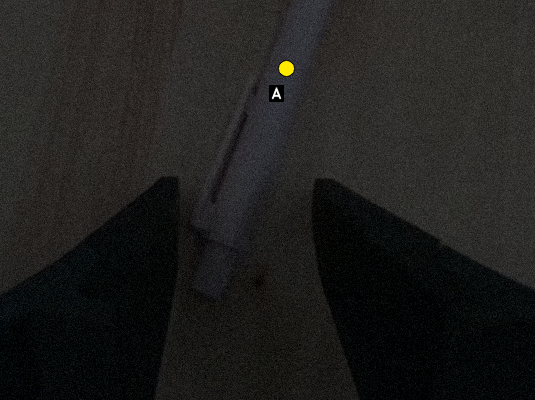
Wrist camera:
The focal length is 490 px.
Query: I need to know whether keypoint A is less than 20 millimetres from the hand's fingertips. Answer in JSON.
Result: {"result": false}
